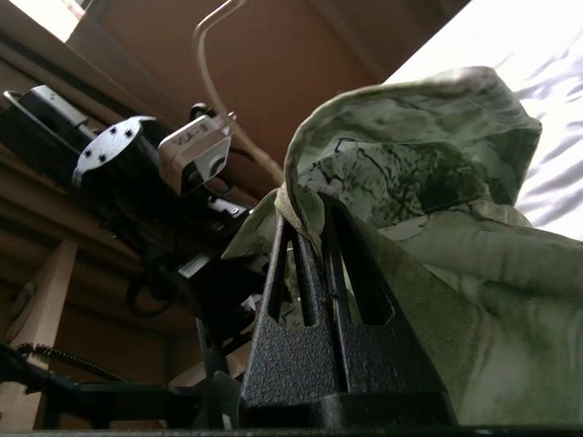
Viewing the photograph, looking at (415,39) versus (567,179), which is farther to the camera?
(415,39)

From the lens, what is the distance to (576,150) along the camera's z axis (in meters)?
0.46

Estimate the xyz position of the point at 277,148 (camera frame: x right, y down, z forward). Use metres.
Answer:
(-0.068, -0.315, 1.756)

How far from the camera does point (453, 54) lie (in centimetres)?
66.5

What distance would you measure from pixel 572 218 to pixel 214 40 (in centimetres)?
138.1

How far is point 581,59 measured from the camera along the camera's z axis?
0.51 m

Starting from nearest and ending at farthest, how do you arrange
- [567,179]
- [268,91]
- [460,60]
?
[567,179] < [460,60] < [268,91]

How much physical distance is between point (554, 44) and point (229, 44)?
120.2 centimetres

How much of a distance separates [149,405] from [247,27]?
1.44 meters

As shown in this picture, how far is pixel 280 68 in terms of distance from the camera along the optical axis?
159.0 cm

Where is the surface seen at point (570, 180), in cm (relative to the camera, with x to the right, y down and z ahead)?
(32.1, -4.4, 45.0)

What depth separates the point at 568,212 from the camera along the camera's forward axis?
439 mm

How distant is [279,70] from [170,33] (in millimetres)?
443

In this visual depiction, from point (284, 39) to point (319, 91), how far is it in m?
0.27

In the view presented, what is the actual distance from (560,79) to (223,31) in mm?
1243

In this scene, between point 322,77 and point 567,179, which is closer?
point 567,179

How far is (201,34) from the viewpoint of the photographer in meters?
1.43

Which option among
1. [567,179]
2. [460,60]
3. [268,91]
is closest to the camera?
[567,179]

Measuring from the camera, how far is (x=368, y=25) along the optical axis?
162.6 centimetres

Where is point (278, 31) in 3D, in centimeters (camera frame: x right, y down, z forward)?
(-5.3, -73.1, 151.3)

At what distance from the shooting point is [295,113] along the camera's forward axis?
1710mm

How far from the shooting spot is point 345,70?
1.69 m

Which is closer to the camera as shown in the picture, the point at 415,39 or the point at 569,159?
the point at 569,159
